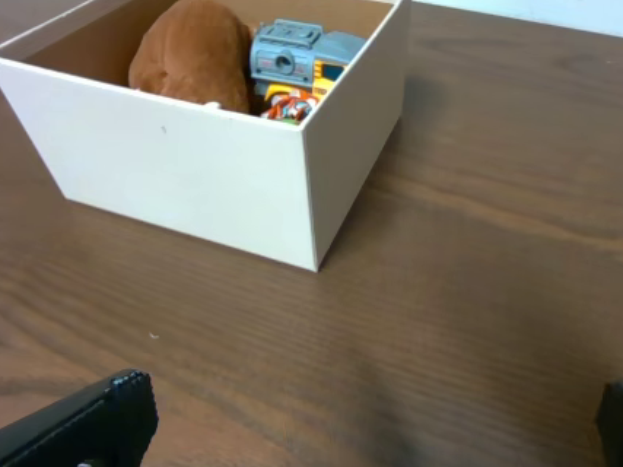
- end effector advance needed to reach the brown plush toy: 10 inches.
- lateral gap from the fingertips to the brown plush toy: 5 inches left.
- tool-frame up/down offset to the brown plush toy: 2 inches up.
